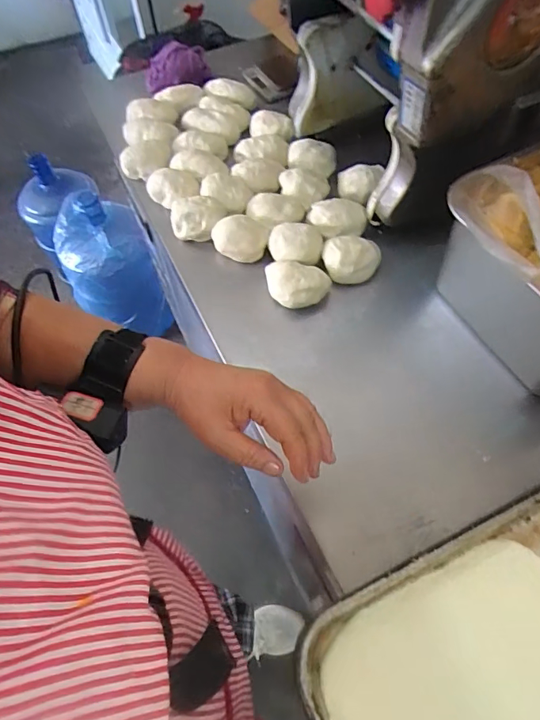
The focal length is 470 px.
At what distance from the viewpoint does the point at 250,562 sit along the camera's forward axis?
1237mm

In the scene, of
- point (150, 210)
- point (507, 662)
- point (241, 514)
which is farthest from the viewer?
point (241, 514)

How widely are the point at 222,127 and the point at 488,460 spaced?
2.066 feet

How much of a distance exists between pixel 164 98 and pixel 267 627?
1.101 meters

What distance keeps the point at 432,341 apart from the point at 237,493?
2.768 feet

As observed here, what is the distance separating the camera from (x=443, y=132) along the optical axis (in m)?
0.534

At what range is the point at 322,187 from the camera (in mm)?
684

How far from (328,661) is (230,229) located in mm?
520

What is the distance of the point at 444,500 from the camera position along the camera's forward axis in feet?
1.666

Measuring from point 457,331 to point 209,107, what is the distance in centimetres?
54.8

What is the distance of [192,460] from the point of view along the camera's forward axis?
4.356ft

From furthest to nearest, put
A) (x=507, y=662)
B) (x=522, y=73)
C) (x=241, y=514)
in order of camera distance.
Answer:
(x=241, y=514) > (x=522, y=73) > (x=507, y=662)

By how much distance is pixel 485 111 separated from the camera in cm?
55.1

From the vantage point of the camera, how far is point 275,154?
28.29 inches

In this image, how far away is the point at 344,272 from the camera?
24.61 inches

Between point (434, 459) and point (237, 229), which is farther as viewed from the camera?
point (237, 229)

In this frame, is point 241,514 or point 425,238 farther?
point 241,514

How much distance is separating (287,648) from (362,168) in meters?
1.004

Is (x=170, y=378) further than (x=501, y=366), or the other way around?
(x=501, y=366)

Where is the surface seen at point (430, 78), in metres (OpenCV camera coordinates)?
(0.156, -0.273, 0.456)

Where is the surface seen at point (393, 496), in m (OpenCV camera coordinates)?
(0.136, 0.150, 0.518)

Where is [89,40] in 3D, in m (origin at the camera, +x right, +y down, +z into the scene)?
(-0.730, -1.294, 1.905)

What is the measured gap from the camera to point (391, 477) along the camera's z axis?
532mm
